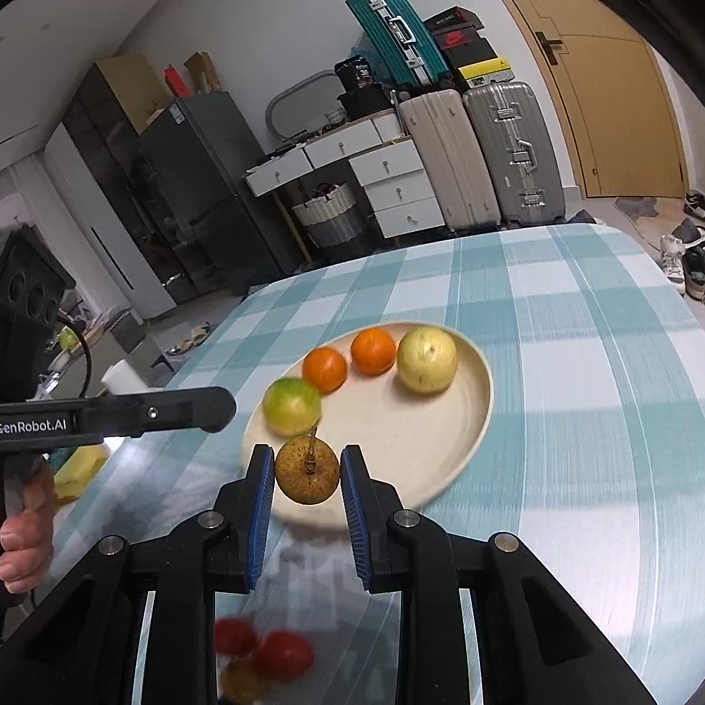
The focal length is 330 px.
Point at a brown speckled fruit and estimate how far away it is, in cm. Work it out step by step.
Location: (308, 473)
Edge pixels: (288, 442), (326, 500)
Apparent size = sqrt((326 - 288)^2 + (500 - 442)^2) = 69 px
Real size: about 2.6 cm
Depth = focal length * real size / apparent size = 330 * 2.6 / 69 = 12.4 cm
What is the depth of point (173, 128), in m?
1.703
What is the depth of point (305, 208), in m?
1.823
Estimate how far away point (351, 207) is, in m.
1.786
